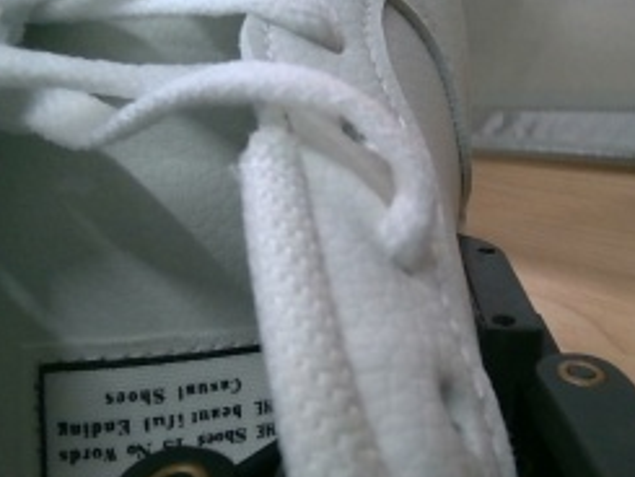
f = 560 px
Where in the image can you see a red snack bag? This photo doesn't show any red snack bag.
How far from the camera would you say point 397,29 is in inches? Reply in plain English. Roughly 3.7 inches from the viewpoint.
Check whether the camera can see a tongue label. yes
